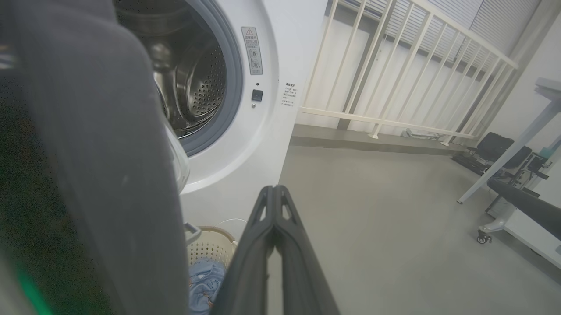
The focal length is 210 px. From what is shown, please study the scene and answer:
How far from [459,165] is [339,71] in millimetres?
1581

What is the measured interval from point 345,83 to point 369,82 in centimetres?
19.3

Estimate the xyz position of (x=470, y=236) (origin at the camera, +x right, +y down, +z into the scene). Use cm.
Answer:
(94.5, 34.4, 104.0)

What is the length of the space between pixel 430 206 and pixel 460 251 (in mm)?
329

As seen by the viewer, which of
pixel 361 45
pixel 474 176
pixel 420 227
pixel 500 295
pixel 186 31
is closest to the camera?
pixel 186 31

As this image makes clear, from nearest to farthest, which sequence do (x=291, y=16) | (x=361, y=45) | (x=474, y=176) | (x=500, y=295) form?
(x=291, y=16) < (x=500, y=295) < (x=361, y=45) < (x=474, y=176)

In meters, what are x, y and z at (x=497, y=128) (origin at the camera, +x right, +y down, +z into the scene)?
(2.448, -0.451, 2.335)

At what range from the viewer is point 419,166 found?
5.692 feet

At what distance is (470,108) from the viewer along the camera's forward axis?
221.6cm

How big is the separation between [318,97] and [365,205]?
2.887 ft

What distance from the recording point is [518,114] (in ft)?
7.16

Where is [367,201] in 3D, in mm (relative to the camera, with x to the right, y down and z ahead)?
(443, 172, 1103)

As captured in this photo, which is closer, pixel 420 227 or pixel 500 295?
pixel 500 295

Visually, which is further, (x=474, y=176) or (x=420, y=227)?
(x=474, y=176)

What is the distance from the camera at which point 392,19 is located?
1411 mm

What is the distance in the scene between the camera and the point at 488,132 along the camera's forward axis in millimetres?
2390

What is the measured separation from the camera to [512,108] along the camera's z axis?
7.332 feet

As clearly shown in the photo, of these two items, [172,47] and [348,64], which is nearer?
[172,47]

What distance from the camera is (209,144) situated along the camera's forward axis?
18.62 inches

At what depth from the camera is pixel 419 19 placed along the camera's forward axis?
1.45 m

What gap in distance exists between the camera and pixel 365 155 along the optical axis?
1.67m

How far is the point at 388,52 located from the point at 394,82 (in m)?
0.24

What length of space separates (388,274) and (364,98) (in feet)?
4.50
